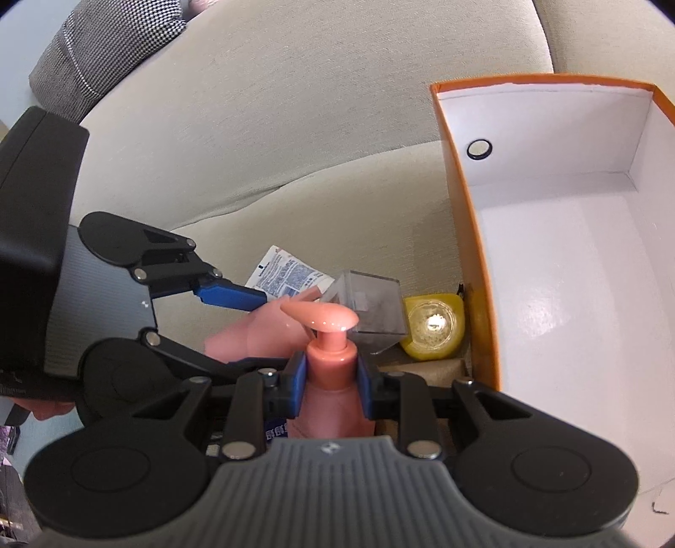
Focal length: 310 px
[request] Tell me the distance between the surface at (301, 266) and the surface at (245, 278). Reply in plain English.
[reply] Somewhere around 84 mm.
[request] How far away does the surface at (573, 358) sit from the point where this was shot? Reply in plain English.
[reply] Roughly 197 mm.
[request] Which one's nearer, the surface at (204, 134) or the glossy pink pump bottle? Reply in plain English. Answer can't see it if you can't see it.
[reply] Looks like the glossy pink pump bottle.
